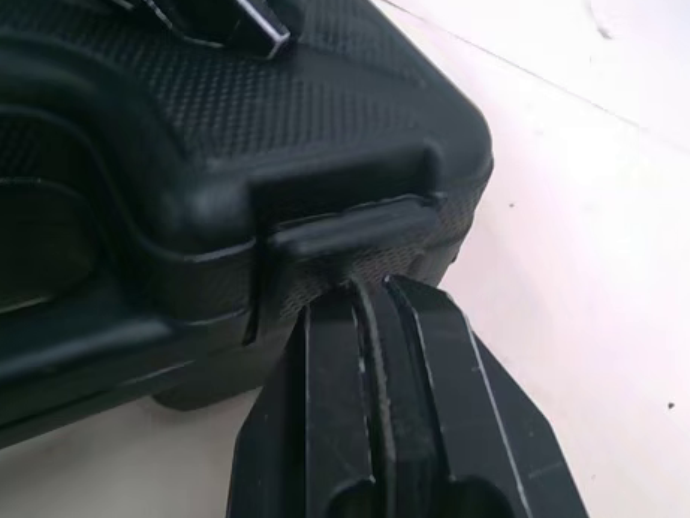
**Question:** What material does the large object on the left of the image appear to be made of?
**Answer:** It appears to be made of molded plastic with a textured finish.

**Question:** How far does the camera sit from the spot at column 349, row 228? (Unit: m)
**Answer:** 0.084 m

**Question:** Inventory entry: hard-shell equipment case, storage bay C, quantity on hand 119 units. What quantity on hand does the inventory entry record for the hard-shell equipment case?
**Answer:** The inventory entry records a quantity on hand of 119 units.

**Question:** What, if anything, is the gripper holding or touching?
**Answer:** The closed gripper fingers appear to be at or against the front edge of a black case, near a raised ledge.

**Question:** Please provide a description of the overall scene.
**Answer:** A black case with a textured surface and rounded corners rests on a pale, whitish surface marked with a few small dark specks. Dark gripper fingers extend from the bottom of the image toward the side of the case.

